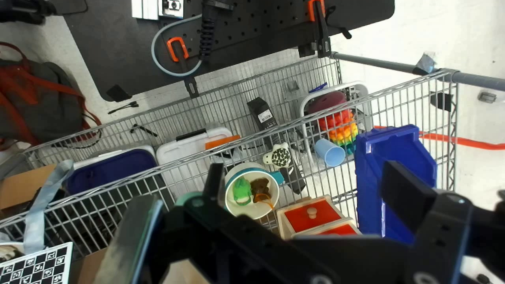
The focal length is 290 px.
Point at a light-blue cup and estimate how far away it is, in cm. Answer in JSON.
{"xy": [330, 152], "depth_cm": 68.1}
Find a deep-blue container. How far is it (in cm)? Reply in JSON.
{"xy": [389, 143], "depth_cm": 71.7}
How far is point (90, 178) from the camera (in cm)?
104.3
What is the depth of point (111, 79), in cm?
53.9
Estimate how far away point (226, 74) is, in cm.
133.0
